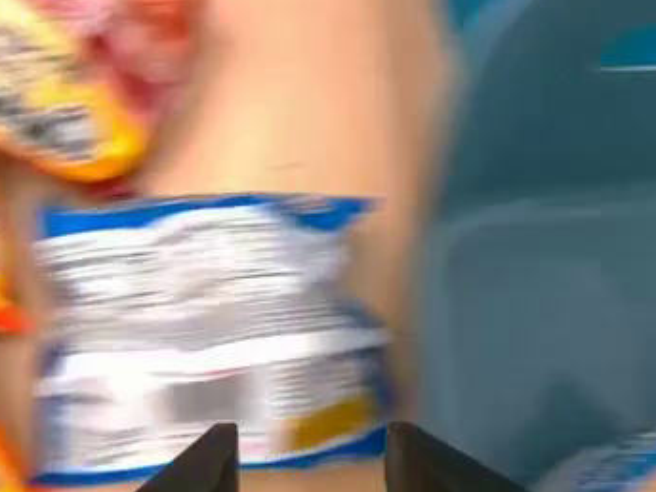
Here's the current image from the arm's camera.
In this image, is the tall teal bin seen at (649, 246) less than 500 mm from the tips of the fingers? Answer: yes
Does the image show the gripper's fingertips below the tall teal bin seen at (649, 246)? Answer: yes
